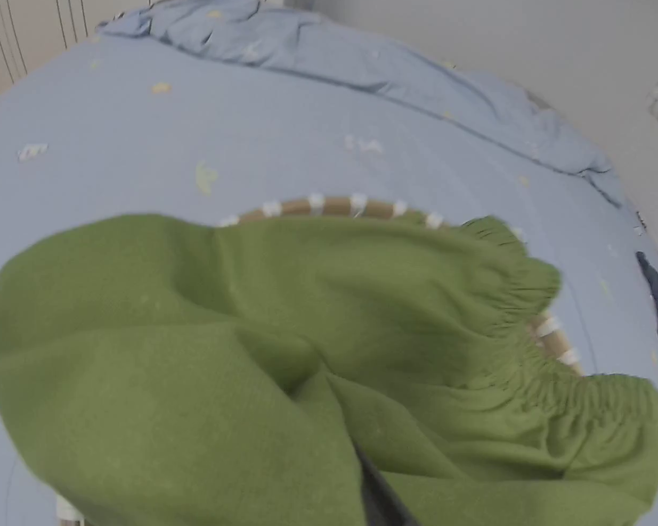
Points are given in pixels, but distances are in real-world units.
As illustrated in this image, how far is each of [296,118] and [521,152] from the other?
50.5 centimetres

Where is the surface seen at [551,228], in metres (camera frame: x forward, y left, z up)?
(0.384, -0.365, 0.064)

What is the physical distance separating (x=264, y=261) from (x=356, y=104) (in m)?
0.39

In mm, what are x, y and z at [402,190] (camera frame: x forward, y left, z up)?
(303, -82, 81)

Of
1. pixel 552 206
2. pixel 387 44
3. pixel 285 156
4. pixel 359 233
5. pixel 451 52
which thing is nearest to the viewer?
pixel 359 233

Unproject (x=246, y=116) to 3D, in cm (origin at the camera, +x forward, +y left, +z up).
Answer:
(31.5, 9.9, 18.4)

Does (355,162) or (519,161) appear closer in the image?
(355,162)

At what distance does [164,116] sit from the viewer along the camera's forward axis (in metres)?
0.28

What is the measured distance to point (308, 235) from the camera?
126mm

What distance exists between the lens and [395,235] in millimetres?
128

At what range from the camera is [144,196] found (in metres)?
0.21

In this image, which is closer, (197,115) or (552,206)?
(197,115)

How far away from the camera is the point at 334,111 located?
37.4 centimetres

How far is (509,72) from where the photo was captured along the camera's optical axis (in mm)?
1219

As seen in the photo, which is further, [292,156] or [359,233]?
[292,156]

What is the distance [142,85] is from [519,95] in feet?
3.10

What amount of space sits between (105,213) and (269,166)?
16.0 cm

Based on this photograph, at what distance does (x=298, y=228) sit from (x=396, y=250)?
1.81 inches

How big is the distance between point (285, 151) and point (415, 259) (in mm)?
219

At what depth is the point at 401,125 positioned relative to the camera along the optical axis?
1.332ft

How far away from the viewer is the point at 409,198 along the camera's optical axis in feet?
0.98

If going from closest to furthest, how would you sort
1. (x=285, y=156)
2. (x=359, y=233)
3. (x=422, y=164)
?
(x=359, y=233) → (x=285, y=156) → (x=422, y=164)

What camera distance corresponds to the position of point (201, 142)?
0.27 metres
